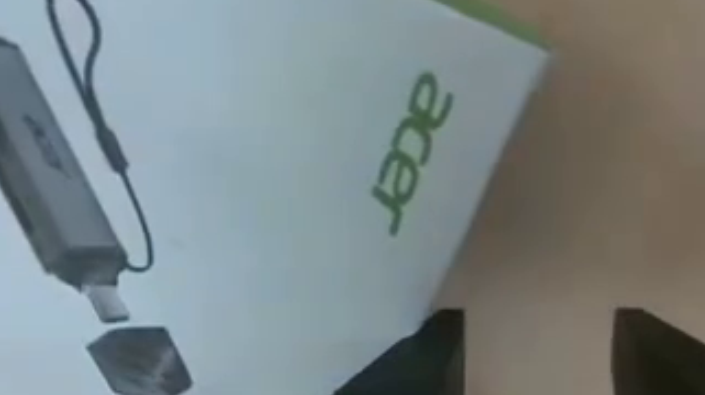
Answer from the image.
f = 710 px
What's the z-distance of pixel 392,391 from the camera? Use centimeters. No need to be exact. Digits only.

8

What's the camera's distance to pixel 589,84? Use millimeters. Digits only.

107

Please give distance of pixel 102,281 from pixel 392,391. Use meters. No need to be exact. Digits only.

0.09

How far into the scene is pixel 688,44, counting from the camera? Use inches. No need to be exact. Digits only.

4

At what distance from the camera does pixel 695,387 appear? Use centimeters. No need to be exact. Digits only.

7

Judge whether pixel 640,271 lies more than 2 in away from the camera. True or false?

True

